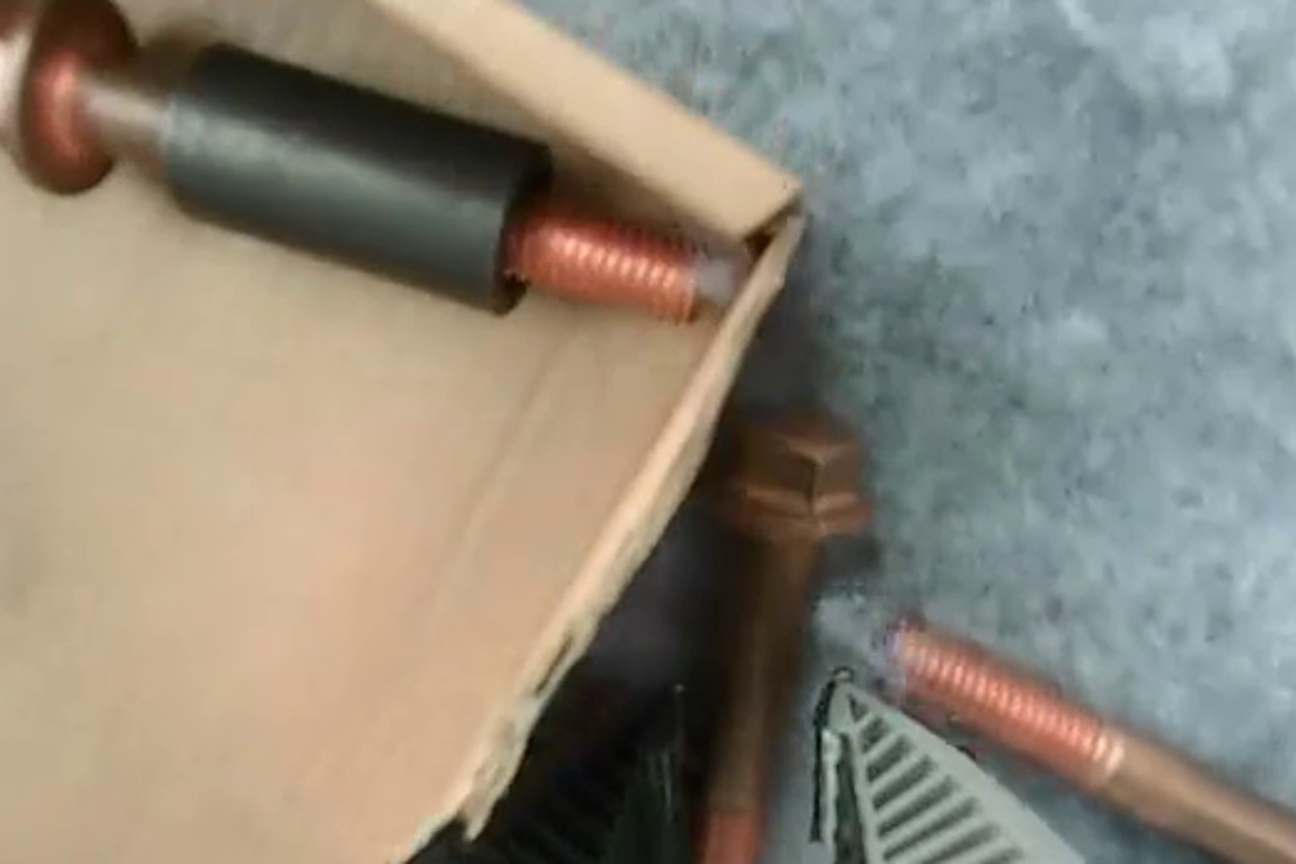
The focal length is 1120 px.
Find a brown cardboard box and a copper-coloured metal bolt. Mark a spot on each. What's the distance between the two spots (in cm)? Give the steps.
Brown cardboard box: pixel (296, 520), depth ≈ 13.9 cm
Copper-coloured metal bolt: pixel (60, 88), depth ≈ 11.4 cm
Offset across the image ≈ 4.6 cm
Depth offset = 13.9 − 11.4 = 2.5 cm
Distance = √(offset across the image² + depth offset²) = √(4.6² + 2.5²) = 5.2 cm
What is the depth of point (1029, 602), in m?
0.135
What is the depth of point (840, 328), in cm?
12.8
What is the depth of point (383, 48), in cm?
12.0
